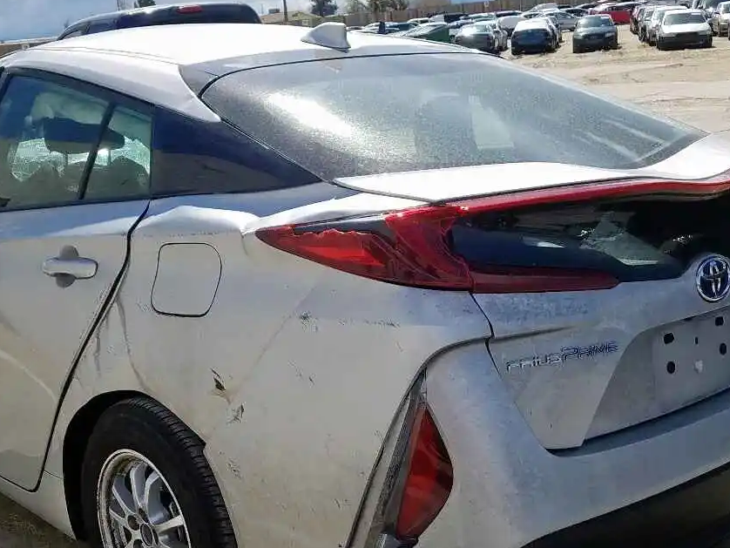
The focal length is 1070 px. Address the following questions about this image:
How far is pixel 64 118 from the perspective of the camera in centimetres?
310

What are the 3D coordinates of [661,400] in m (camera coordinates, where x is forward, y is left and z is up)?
(2.39, -0.65, -0.28)

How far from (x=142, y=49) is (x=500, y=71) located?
1076mm

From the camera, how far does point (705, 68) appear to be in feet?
83.8

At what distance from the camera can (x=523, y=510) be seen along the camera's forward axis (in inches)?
83.4

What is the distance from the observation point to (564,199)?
2.27 metres

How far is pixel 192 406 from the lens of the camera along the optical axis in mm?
2438

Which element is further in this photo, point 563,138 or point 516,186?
point 563,138

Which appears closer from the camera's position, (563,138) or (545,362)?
(545,362)

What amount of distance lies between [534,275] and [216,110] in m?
0.95

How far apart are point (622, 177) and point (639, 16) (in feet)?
153

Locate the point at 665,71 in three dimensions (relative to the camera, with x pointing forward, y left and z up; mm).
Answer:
(26333, -7128, 4818)

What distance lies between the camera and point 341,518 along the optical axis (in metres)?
2.21

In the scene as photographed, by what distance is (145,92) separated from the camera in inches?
112

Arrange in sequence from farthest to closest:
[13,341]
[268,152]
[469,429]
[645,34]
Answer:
[645,34], [13,341], [268,152], [469,429]

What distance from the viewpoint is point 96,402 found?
2753 mm

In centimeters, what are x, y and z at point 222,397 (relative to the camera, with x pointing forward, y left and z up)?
(237, 32, -28)

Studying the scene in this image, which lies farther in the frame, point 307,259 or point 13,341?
point 13,341

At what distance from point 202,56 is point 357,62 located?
1.43 ft

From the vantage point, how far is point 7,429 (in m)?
3.14

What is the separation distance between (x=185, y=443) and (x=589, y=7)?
80.7 meters

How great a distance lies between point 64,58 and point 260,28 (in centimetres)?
64

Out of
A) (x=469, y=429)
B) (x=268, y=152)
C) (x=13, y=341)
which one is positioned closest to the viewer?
(x=469, y=429)
